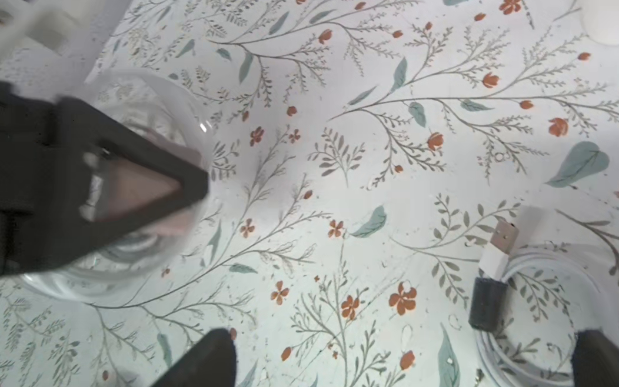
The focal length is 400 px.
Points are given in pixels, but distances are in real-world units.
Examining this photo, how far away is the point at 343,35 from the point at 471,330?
25.2 cm

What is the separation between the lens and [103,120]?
0.608ft

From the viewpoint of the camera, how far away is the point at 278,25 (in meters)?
0.415

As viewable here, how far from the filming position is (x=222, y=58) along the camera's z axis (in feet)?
1.493

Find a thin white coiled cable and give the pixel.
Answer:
(542, 323)

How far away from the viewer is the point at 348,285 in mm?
260

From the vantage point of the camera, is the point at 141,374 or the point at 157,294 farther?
the point at 157,294

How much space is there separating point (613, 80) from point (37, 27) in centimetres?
29.5

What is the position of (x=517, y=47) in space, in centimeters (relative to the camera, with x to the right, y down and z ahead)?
(14.0, -9.1, 23.3)

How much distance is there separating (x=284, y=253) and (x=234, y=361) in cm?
19.1

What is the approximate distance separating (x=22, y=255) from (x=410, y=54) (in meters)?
0.243

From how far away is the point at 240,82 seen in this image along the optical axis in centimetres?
41.5

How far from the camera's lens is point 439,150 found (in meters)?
0.248

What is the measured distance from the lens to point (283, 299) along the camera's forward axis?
290 mm

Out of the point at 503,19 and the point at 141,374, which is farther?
the point at 141,374

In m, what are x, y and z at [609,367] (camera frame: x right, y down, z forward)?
(0.061, 0.034, 0.074)

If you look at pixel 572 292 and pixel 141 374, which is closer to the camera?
pixel 572 292

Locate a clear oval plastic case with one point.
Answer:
(133,267)

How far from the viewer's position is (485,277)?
19.6 cm
